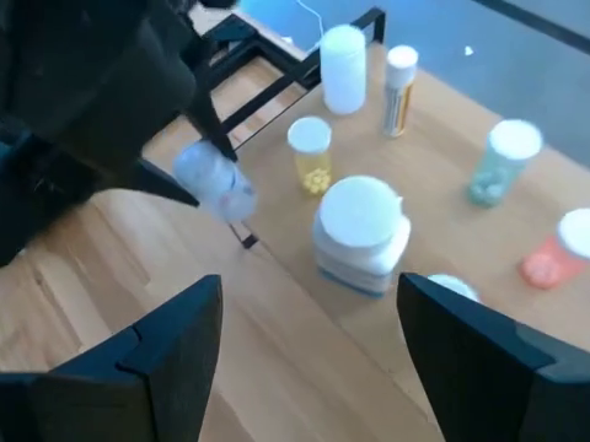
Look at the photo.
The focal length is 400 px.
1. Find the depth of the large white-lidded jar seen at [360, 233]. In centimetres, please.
About 19.2 cm
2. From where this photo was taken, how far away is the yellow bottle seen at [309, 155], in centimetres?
About 25.0 cm
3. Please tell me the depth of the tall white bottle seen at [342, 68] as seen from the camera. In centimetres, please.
About 28.7 cm
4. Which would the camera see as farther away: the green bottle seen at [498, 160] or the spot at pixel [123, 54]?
The green bottle seen at [498, 160]
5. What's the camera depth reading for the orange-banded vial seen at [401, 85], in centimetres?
About 26.1 cm
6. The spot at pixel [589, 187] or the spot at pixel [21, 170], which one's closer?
The spot at pixel [21, 170]
